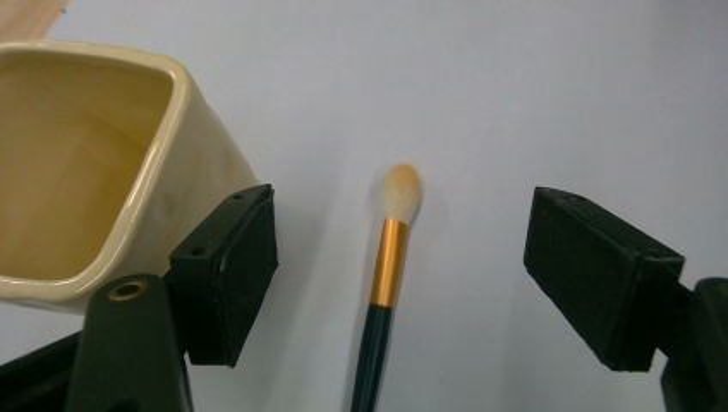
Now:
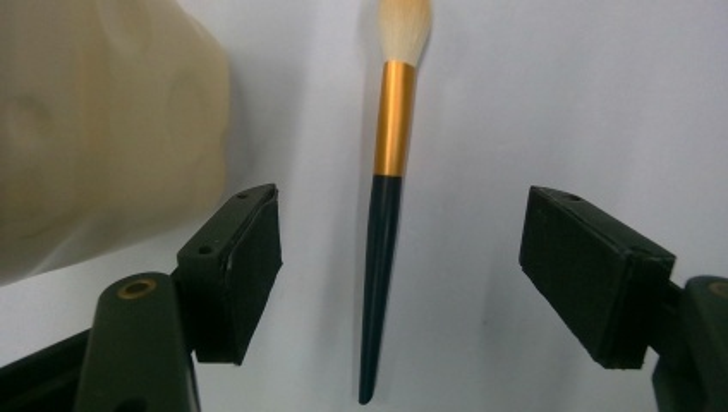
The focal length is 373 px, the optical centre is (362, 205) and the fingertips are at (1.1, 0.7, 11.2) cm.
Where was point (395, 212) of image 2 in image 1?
[385, 335]
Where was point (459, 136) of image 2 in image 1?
[442, 282]
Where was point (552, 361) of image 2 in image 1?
out of view
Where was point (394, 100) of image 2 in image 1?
[389, 247]
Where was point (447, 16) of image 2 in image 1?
[434, 194]
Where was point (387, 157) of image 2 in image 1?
[381, 289]
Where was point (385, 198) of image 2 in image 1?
[377, 323]
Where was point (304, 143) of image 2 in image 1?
[316, 274]
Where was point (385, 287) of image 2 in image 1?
out of view
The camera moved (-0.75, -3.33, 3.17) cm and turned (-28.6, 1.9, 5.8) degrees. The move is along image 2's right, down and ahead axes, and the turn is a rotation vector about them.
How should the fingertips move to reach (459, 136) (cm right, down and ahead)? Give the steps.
Match in image 1: (442, 282)
Lens distortion: small
Corrected for the turn = (442, 282) rotated by (28.6, -1.9, -5.8) degrees = (429, 84)
Parallax in y = 84 − 136 = -52 px
Pixels from centre = 84 − 205 = -121 px
Depth = (focal length × move down − pixels from centre × move ahead) ÷ parallax = (373 × (-3.33) − (-121) × 3.17) ÷ (-52) = (-1242.09 − (-383.57)) ÷ (-52) = -858.52 ÷ (-52) = 16.5 cm
Right of the camera = (x − centre x) × depth ÷ focal length = (459 − 362) × 16.5 ÷ 373 = 4.3 cm
Down from the camera = (y − centre y) × depth ÷ focal length = (136 − 205) × 16.5 ÷ 373 = -3.1 cm
From the fingertips = (right, down, depth) − fingertips = (4.3, -3.1, 16.5) − (1.1, 0.7, 11.2) = (3.2, -3.8, 5.3) cm
Between the fingers? no
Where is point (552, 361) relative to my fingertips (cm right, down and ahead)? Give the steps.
Match in image 1: out of view, so can't triangulate
Estimated depth ≈ 17.2 cm
Right of the camera = (x − centre x) × depth ÷ focal length = (552 − 362) × 17.2 ÷ 373 = 8.8 cm
Down from the camera = (y − centre y) × depth ÷ focal length = (361 − 205) × 17.2 ÷ 373 = 7.2 cm
From the fingertips = (right, down, depth) − fingertips = (8.8, 7.2, 17.2) − (1.1, 0.7, 11.2) = (7.7, 6.5, 6.0) cm
Between the fingers? no
